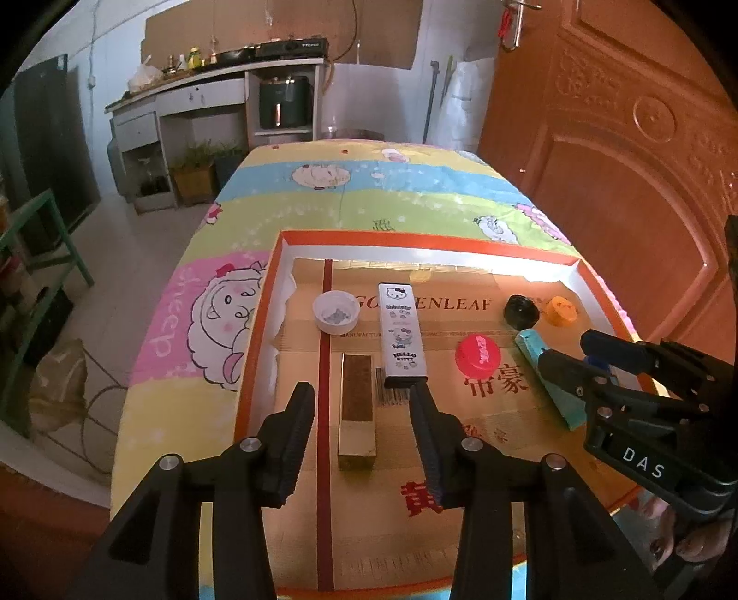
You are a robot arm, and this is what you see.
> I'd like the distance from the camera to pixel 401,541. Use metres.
0.099 m or so.
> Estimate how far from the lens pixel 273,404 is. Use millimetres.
It's 152 mm away.
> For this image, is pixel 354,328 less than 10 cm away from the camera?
No.
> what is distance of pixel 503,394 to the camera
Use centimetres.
16.5 cm, roughly.
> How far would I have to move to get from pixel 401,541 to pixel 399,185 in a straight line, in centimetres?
Looks like 38.7 cm.
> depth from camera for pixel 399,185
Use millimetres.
Estimated at 362 mm.
